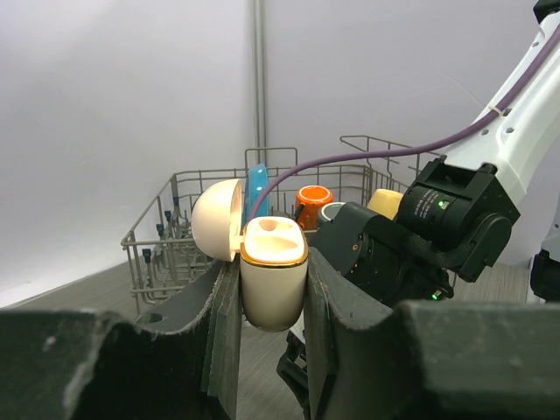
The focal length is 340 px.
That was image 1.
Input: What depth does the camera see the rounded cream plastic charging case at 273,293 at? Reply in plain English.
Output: The rounded cream plastic charging case at 273,293 sits 10.4 centimeters from the camera.
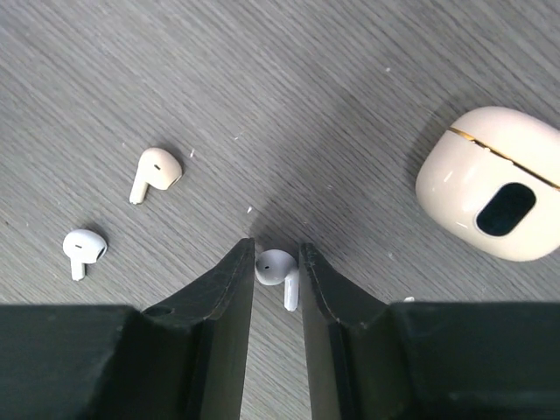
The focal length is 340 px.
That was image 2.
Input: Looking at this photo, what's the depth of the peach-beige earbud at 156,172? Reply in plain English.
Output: Relative to the camera, the peach-beige earbud at 156,172 sits at a depth of 13.9 centimeters.
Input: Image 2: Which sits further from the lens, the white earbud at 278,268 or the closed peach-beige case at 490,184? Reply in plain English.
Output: Of the pair the closed peach-beige case at 490,184 and the white earbud at 278,268, the one farther out is the white earbud.
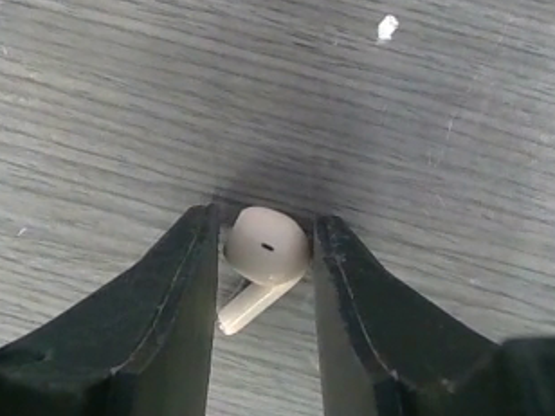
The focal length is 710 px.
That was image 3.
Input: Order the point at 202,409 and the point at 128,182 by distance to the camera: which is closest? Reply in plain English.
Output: Weighing the point at 202,409 against the point at 128,182 for camera distance, the nearer is the point at 202,409.
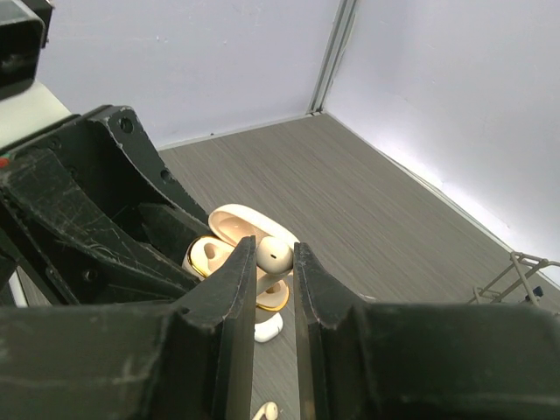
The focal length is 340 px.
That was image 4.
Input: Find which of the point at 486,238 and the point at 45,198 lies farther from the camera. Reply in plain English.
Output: Comparing the point at 45,198 and the point at 486,238, the more distant object is the point at 486,238.
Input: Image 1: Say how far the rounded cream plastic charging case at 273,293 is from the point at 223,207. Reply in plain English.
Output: The estimated distance from the point at 223,207 to the rounded cream plastic charging case at 273,293 is 3.0 centimeters.
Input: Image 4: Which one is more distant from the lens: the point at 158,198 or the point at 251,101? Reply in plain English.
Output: Out of the point at 158,198 and the point at 251,101, the one further from the camera is the point at 251,101.
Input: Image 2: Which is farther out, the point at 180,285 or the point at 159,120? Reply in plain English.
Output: Of the two, the point at 180,285 and the point at 159,120, the farther is the point at 180,285.
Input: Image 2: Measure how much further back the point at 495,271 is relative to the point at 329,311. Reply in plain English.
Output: How much farther the point at 495,271 is than the point at 329,311 from the camera: 6.5 centimeters.
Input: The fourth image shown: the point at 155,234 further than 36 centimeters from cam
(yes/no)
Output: No.
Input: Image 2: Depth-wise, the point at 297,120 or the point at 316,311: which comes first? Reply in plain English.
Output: Of the two, the point at 297,120 and the point at 316,311, the one nearest the camera is the point at 316,311.
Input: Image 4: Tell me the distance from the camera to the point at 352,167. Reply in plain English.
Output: The scene depth at the point at 352,167 is 72.8 centimeters.
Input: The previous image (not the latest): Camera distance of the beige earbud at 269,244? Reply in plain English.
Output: The beige earbud at 269,244 has a depth from the camera of 14.6 centimeters.
